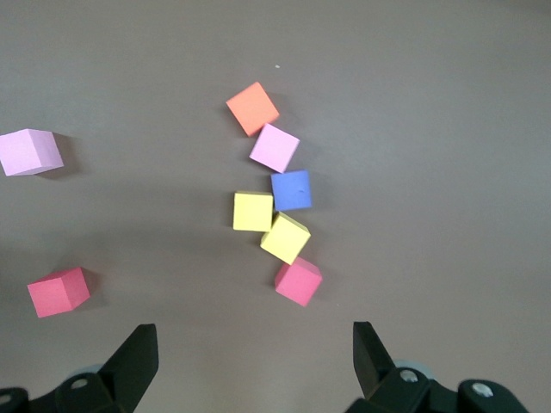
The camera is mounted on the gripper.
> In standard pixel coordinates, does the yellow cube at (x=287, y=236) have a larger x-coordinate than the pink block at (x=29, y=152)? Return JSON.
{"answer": "yes"}
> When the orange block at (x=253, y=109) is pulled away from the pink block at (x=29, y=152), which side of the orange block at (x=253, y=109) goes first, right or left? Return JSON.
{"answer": "right"}
